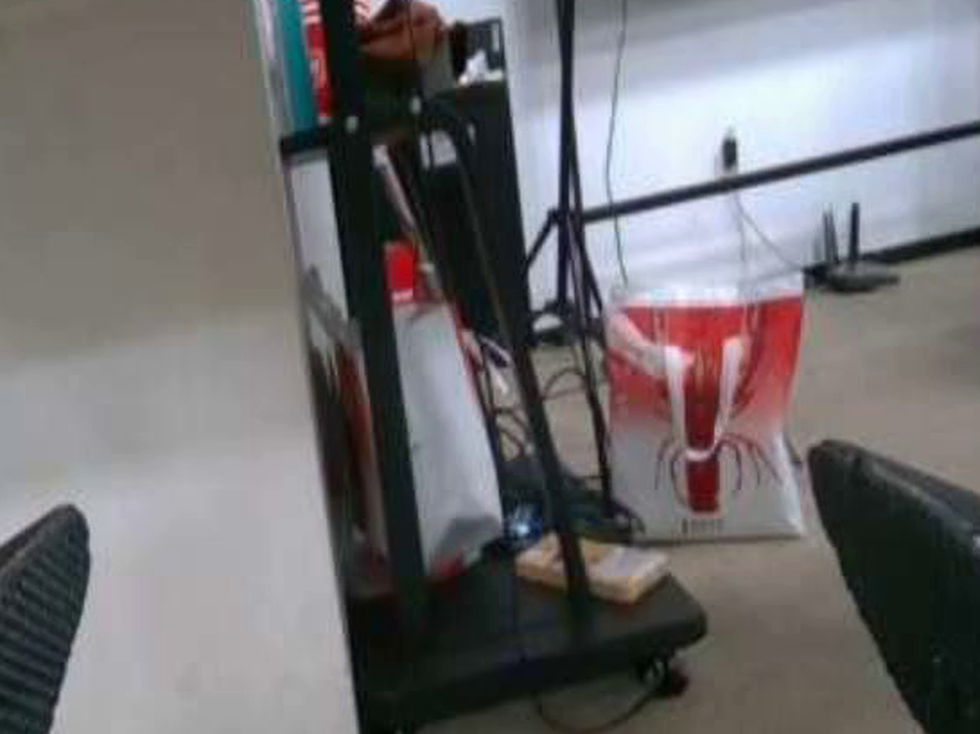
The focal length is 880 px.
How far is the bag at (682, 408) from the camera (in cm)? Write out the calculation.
True size ≈ 26.2 cm
Edge pixels: (611, 411), (787, 406)
Size in the image = √((787 - 611)² + (411 - 406)²) = 176 px
Depth = focal length · true size / size in the image = 880 · 26.2 / 176 = 131.0 cm
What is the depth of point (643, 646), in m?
1.037
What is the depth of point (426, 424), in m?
1.143
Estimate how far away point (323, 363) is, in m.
1.222
